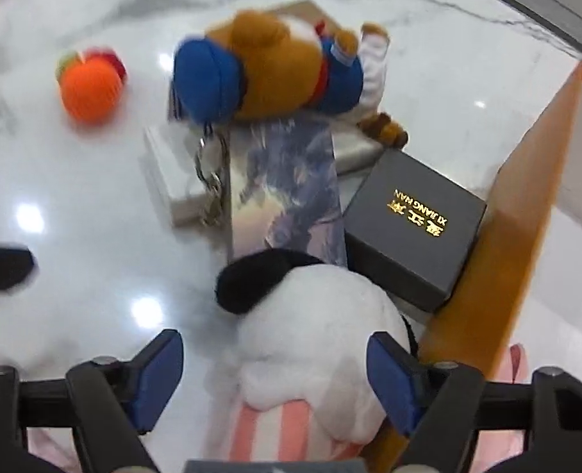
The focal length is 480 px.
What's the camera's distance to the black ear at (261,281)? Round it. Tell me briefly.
The black ear at (261,281) is at a depth of 7 in.
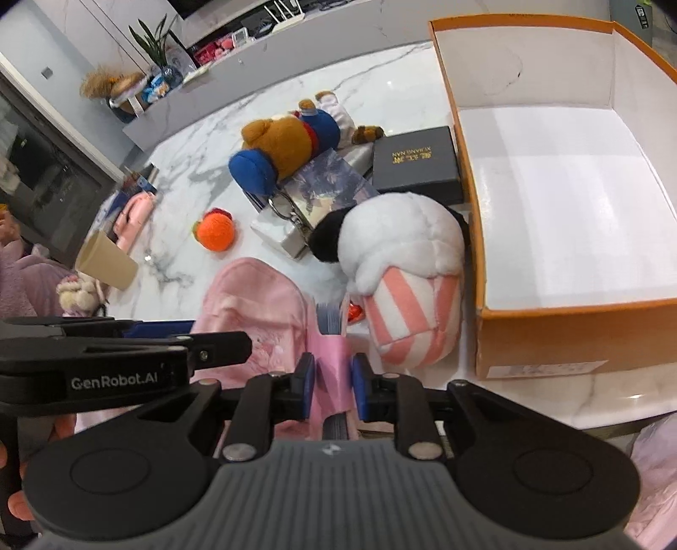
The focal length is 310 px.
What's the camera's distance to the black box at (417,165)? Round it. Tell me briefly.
The black box at (417,165) is at a depth of 9 in.
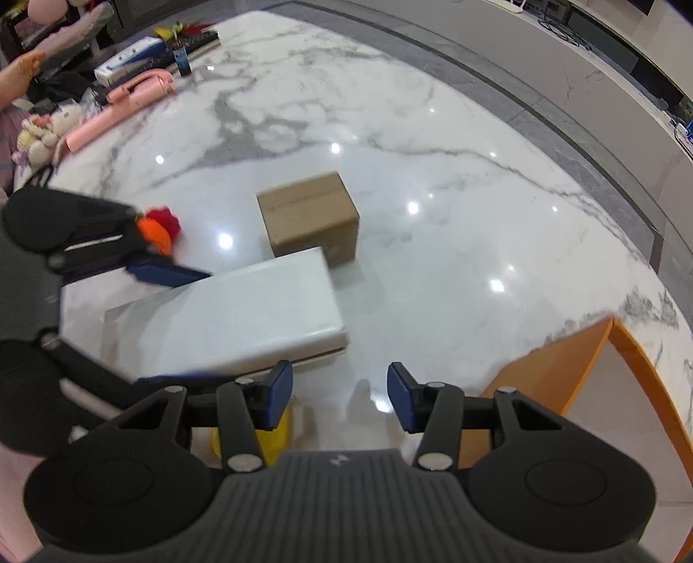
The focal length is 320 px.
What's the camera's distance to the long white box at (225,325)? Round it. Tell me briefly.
The long white box at (225,325) is at a depth of 6 in.
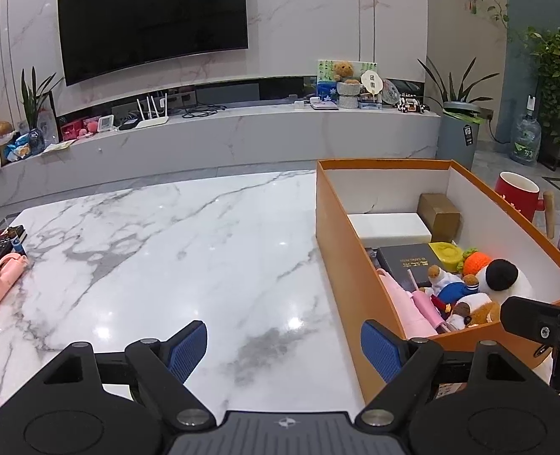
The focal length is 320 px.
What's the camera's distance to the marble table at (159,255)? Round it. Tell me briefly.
The marble table at (159,255) is at a depth of 17 in.
